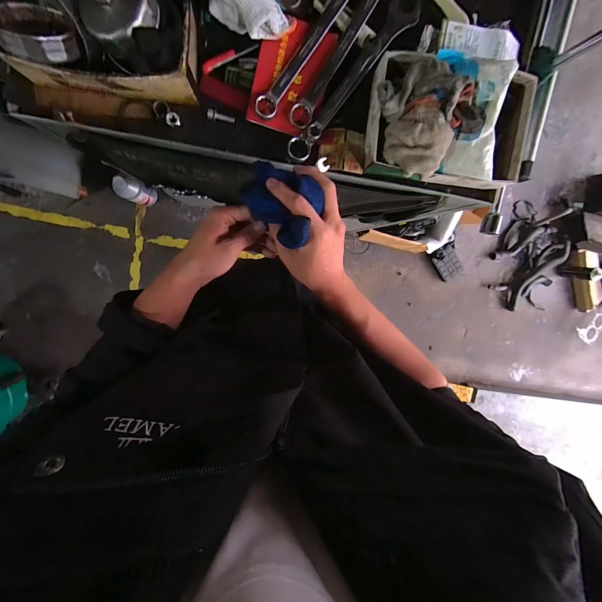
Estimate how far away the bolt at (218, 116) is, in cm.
39.9
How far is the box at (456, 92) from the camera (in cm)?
39.1
